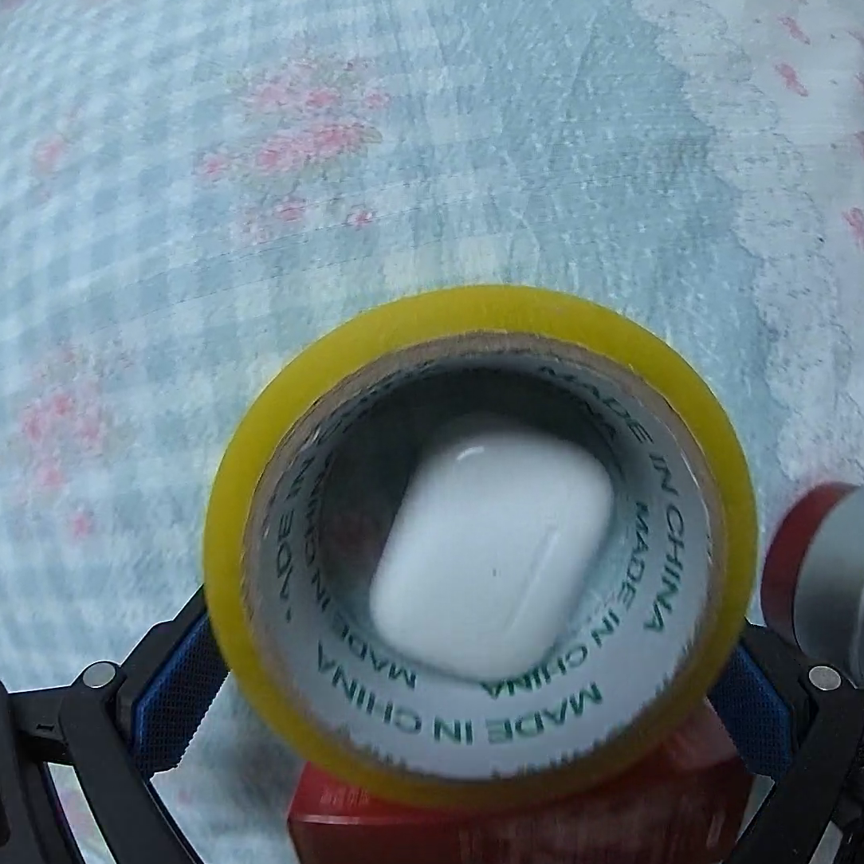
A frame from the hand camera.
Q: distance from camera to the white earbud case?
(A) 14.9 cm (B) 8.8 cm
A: (B) 8.8 cm
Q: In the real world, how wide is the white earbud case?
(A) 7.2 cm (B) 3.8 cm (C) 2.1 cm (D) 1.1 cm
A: (B) 3.8 cm
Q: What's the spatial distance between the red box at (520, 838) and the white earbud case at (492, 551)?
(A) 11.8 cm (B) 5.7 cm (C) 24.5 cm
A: (B) 5.7 cm
